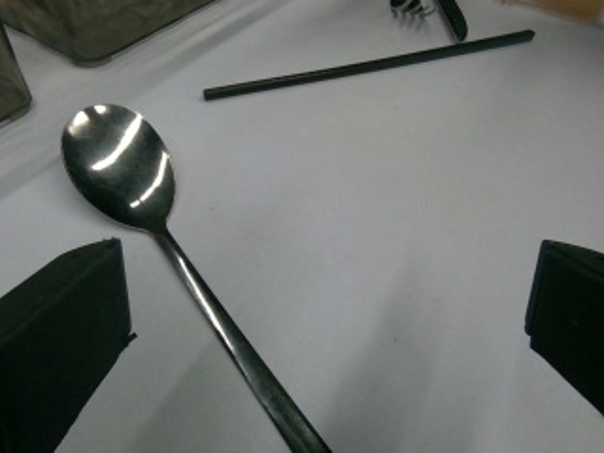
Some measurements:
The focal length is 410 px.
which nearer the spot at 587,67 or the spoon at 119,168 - The spoon at 119,168.
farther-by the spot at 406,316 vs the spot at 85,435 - 3.8 centimetres.
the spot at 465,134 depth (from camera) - 21.4 centimetres.
